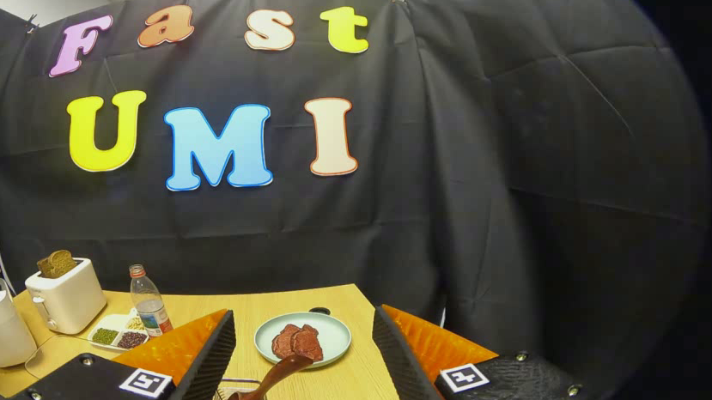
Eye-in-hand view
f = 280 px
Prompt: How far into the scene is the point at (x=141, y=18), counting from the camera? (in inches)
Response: ~22.9 inches.

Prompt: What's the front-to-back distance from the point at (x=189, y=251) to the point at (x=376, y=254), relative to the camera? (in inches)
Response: ~6.9 inches.

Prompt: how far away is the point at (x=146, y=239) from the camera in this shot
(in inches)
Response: ~27.9 inches.

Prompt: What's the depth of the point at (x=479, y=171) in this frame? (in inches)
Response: ~33.3 inches.

